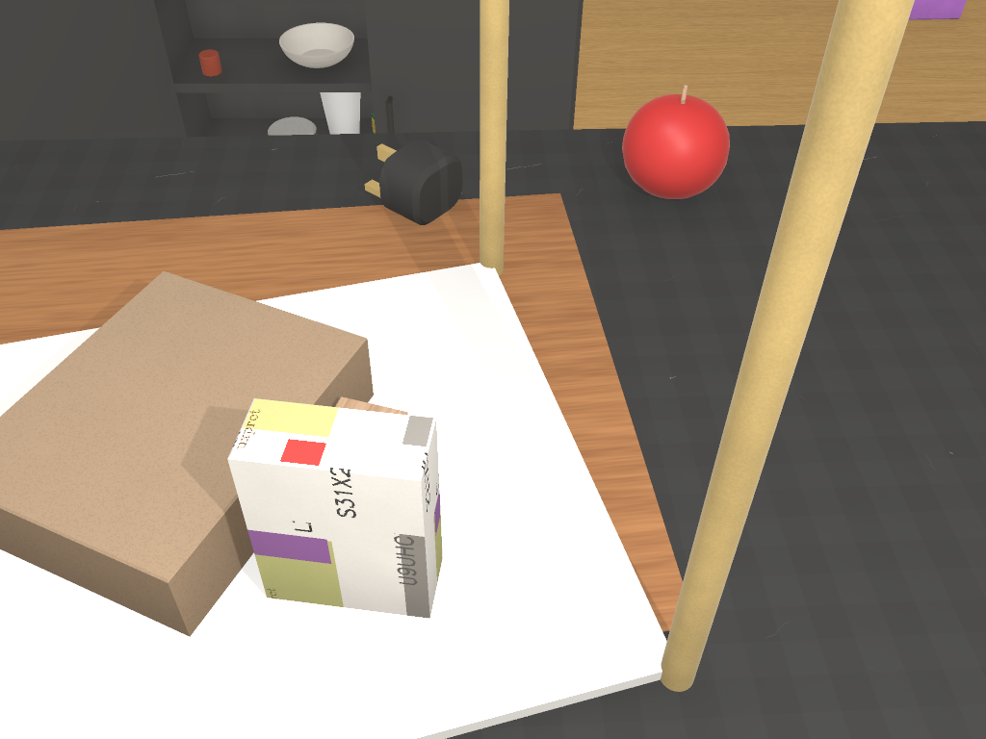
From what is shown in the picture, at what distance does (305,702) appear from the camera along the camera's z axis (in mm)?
333

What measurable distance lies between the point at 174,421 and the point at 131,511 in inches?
1.72

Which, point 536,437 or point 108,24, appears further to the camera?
point 108,24

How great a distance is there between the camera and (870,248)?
532 millimetres

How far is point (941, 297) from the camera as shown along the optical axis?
0.502 metres

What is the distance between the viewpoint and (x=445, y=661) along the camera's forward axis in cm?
34.5

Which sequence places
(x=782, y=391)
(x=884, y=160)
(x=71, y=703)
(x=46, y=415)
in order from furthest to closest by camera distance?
(x=884, y=160) → (x=46, y=415) → (x=71, y=703) → (x=782, y=391)

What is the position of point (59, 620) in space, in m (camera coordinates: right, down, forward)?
(-0.160, 0.093, 0.355)

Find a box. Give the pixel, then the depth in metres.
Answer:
(159, 444), 0.368 metres

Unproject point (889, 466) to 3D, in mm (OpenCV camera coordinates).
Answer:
(173, 42, 420)

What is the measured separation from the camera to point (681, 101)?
1.744 ft

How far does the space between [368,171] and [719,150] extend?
207 millimetres

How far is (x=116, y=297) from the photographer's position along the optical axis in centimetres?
49.5

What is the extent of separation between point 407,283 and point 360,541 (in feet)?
0.649

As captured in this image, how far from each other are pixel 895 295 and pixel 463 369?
0.234 m

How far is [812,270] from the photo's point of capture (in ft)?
0.686

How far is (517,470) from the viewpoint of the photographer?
1.339ft
